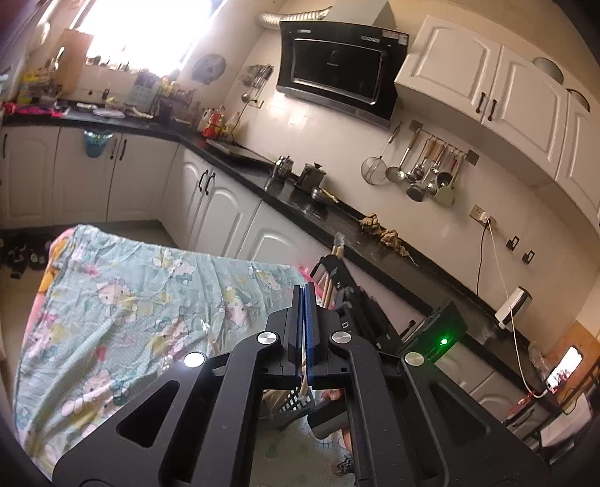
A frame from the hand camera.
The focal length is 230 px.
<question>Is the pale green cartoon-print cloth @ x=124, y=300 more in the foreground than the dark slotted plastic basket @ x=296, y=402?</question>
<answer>no</answer>
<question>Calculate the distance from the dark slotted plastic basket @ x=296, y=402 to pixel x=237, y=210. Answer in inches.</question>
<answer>approximately 35.1 inches</answer>
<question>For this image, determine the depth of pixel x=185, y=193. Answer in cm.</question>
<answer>approximately 125.1 centimetres</answer>
